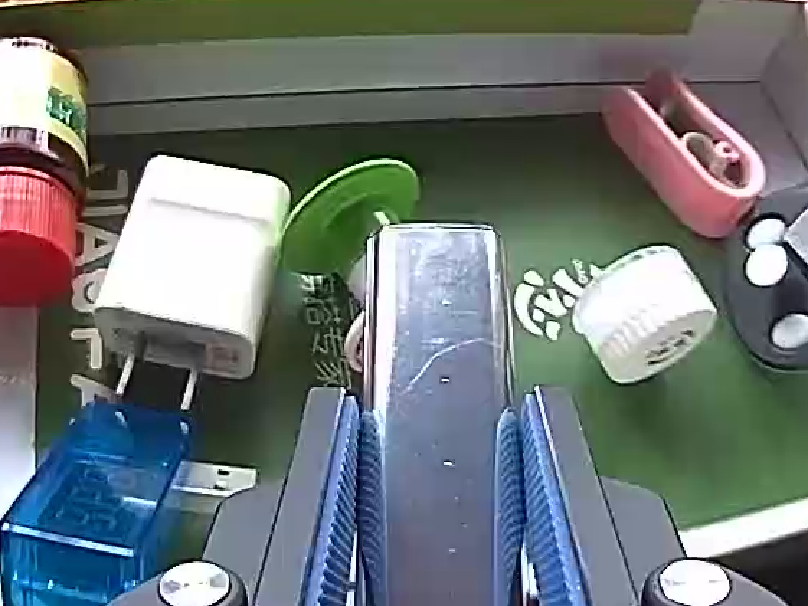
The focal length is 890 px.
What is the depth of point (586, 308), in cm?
18.8
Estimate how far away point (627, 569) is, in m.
0.081
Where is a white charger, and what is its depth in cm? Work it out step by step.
Pixel: (187, 285)
Opposite edges: (113, 248), (271, 283)
Apparent span = sqrt((271 - 113)^2 + (283 - 248)^2) = 162 px
Physical span: about 3.3 cm
Distance = focal length * physical span / apparent span = 890 * 3.3 / 162 = 18.1 cm
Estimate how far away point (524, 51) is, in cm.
23.9
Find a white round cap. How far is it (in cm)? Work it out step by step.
Pixel: (644, 311)
Opposite edges: (592, 348), (696, 278)
Apparent span = sqrt((696 - 592)^2 + (348 - 278)^2) = 125 px
Physical span: about 2.7 cm
Distance = focal length * physical span / apparent span = 890 * 2.7 / 125 = 19.2 cm
